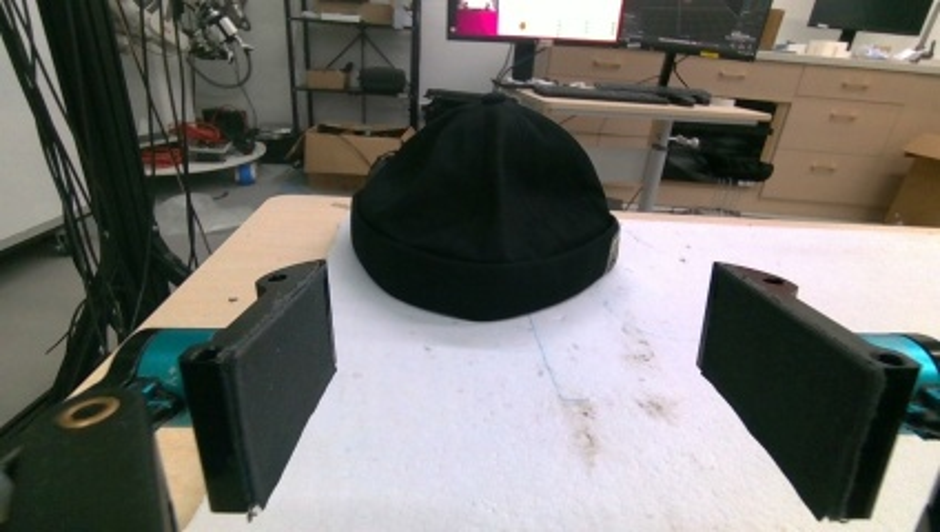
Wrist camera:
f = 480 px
- Can I get the width of the hat, in inches? Roughly is fine.
- 7 inches.
